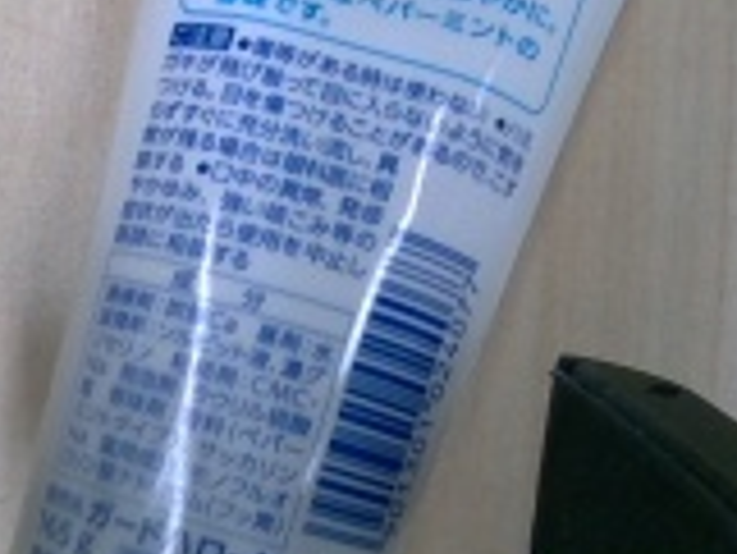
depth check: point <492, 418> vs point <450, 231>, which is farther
Point <492, 418>.

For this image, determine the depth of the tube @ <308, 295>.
Around 0.099 m.

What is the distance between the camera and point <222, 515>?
Around 0.095 m.

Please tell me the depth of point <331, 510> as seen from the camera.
Around 0.099 m.

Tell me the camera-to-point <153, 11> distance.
Around 0.107 m.

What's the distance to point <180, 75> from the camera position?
Around 0.102 m.

